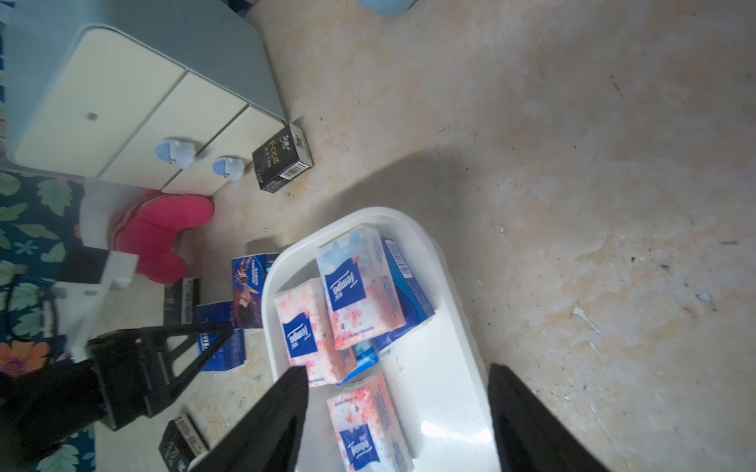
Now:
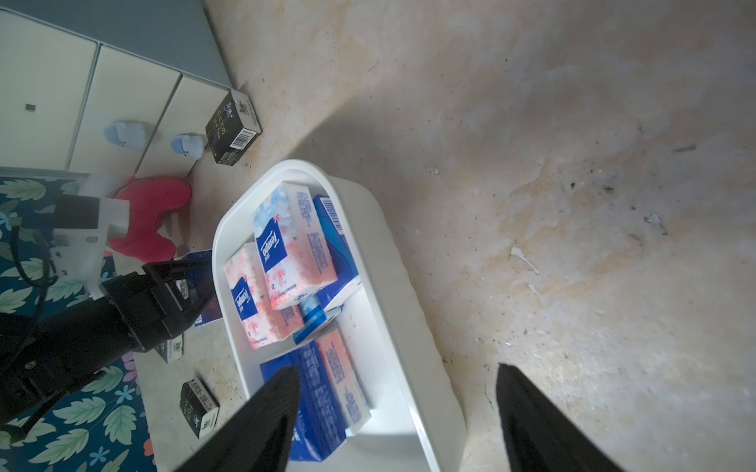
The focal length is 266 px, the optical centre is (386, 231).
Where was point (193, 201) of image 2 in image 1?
[214, 221]
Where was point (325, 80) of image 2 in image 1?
[390, 130]
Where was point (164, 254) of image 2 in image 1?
[174, 274]
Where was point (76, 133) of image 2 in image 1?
[125, 144]
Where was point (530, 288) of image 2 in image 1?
[590, 346]
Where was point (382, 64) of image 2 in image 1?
[454, 128]
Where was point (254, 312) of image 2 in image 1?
[313, 350]
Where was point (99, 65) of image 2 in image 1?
[177, 88]
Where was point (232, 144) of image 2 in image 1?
[282, 174]
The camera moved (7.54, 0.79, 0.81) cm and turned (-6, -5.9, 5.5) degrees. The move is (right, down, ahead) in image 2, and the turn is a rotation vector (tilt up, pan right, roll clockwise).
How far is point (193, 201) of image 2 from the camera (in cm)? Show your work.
In image 1: (214, 221)
Lens distortion: small
Without the rotation = (214, 221) rotated by (6, 5.9, -5.5) degrees = (248, 209)
Disparity in x = 248 - 193 = 55 px
Pixels from centre = 248 - 386 = -138 px
Depth = (focal length × move right - pixels from centre × move ahead) / disparity = (266 × 7.54 - (-138) × 0.81) / 55 = (2005.64 - (-111.78)) / 55 = 2117.42 / 55 = 38.5 cm
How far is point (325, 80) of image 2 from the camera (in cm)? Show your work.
In image 1: (390, 130)
Lens distortion: small, but non-square pixels can throw off triangulation
Depth by eye ≈ 23.8 cm
